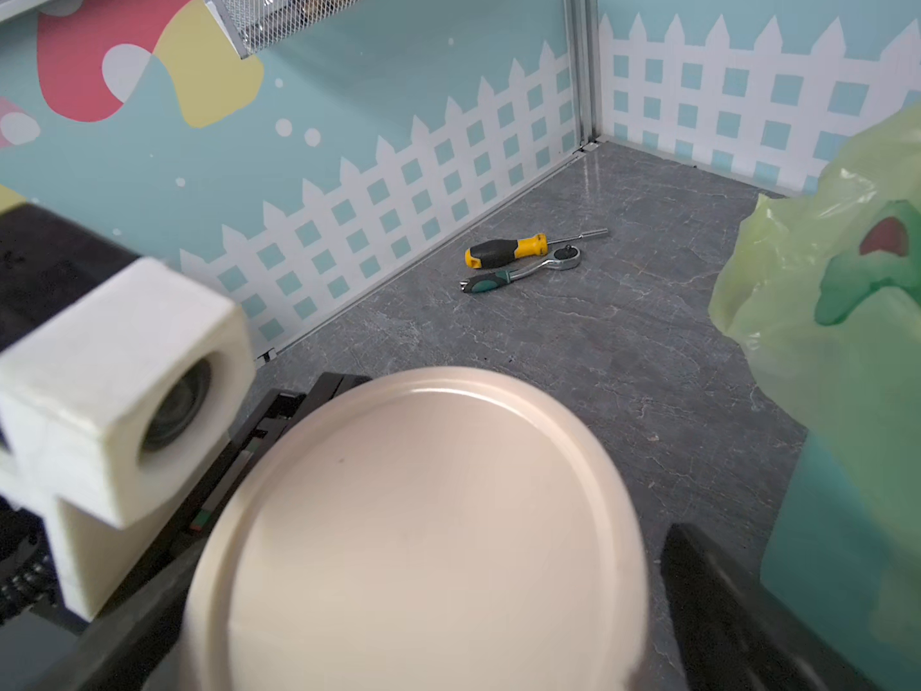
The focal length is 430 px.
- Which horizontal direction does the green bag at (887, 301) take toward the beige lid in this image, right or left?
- left
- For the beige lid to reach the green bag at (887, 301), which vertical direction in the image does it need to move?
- up
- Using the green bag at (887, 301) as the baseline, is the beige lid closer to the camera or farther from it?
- closer
